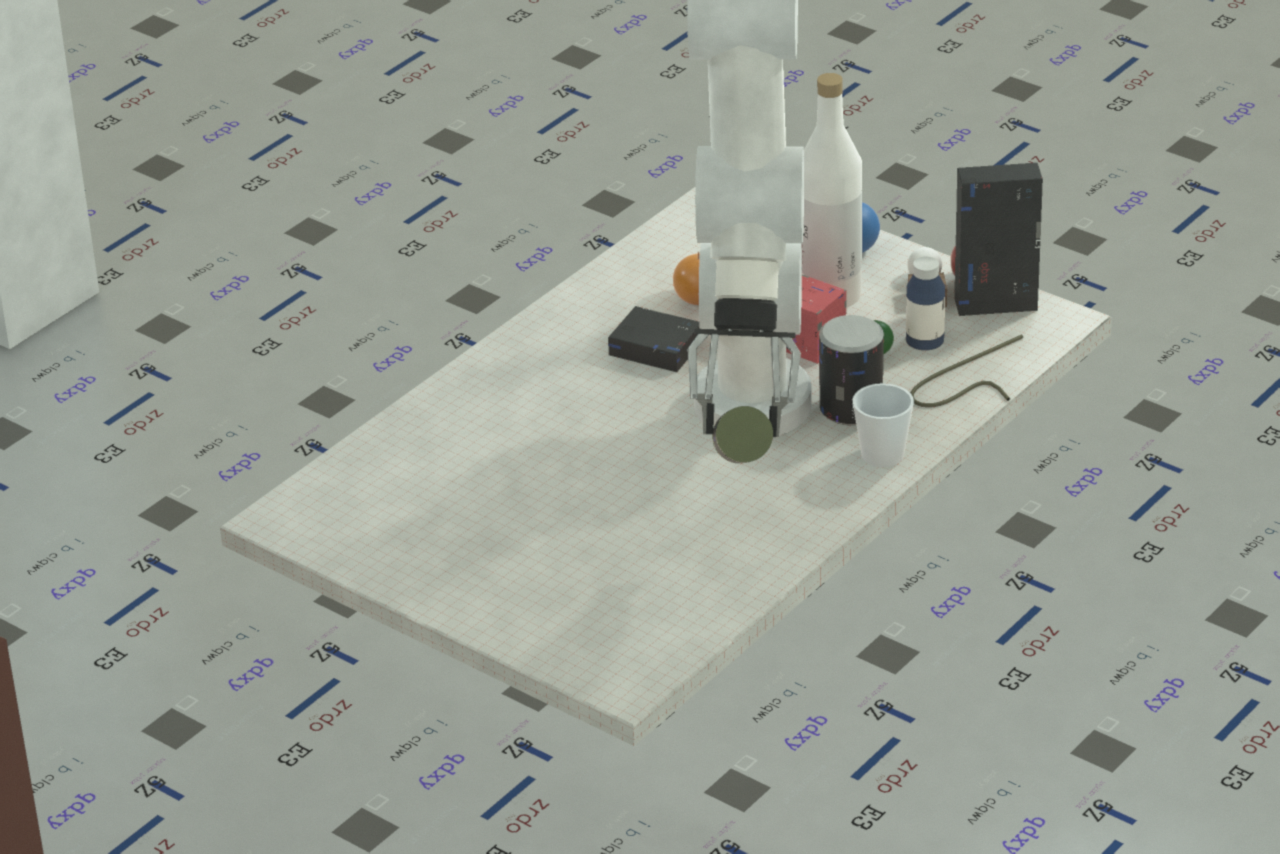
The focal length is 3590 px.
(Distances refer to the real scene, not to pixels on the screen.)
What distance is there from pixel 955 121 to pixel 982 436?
2.04 m

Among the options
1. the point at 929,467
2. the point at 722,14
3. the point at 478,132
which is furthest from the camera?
the point at 478,132

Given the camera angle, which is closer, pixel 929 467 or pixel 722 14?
pixel 722 14

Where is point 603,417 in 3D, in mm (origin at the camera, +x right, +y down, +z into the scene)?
(-43, -11, 4198)

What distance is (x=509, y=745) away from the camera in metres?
4.84

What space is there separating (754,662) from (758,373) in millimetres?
924

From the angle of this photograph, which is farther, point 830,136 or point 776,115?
point 830,136

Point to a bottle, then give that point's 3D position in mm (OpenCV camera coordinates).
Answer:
[925, 306], at (338, -143, 4251)

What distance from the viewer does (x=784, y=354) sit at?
4.14m

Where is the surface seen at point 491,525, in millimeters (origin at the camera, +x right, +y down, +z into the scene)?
(-167, 111, 4035)

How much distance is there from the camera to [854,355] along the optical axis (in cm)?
410.6

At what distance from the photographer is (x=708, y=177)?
12.565ft

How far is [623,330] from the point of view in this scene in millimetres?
4294

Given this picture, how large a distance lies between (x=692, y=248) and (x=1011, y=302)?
16.43 inches

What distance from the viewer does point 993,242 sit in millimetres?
4286

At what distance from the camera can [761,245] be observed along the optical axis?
383.9cm

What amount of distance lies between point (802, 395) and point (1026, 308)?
352 mm

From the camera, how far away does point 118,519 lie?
5.28 metres
